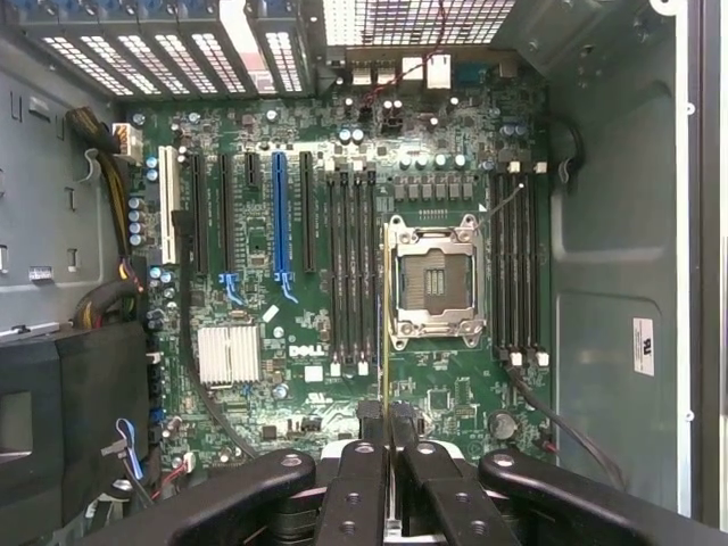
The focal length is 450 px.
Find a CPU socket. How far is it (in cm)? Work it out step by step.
Location: (438, 270)
Edge pixels: (435, 227), (437, 337)
Span in pixels = √((437 − 435)² + (337 − 227)²) = 110 px
Actual span ≈ 8.4 cm
Distance = focal length × actual span / span in pixels = 450 × 8.4 / 110 = 34.4 cm
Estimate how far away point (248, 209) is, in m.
0.342
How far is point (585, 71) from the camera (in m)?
0.282
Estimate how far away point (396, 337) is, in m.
0.345
